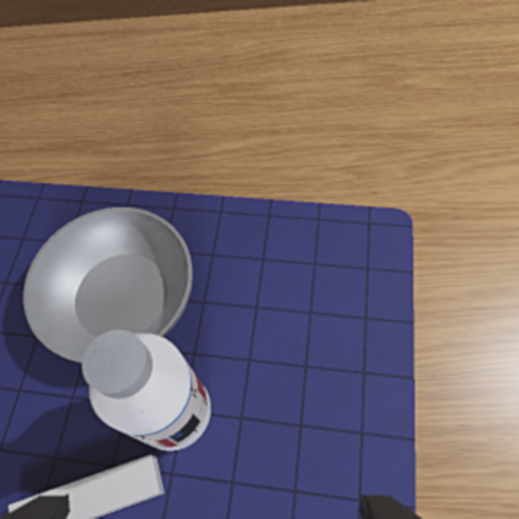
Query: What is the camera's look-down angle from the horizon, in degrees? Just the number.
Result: 63
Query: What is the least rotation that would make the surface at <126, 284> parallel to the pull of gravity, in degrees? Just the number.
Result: 90
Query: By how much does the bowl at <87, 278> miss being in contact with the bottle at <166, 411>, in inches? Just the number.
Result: 0.4
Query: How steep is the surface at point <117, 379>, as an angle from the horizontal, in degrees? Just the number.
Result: 0
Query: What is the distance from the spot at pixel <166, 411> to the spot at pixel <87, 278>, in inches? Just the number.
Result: 6.8
